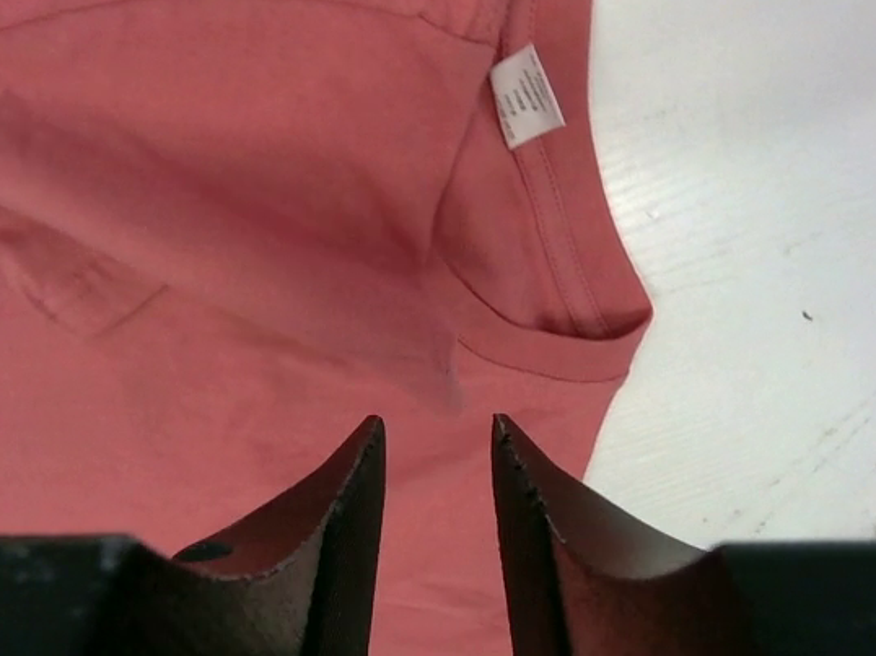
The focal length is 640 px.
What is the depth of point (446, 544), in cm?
28.7
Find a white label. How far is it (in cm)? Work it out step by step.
Location: (528, 109)
Opposite edges: (506, 59), (537, 136)
Apparent size = sqrt((537 - 506)**2 + (136 - 59)**2) = 83 px
Physical size ~ 2.5 cm
Distance = focal length * physical size / apparent size = 640 * 2.5 / 83 = 19.3 cm
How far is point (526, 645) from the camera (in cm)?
10.0
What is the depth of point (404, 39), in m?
0.202
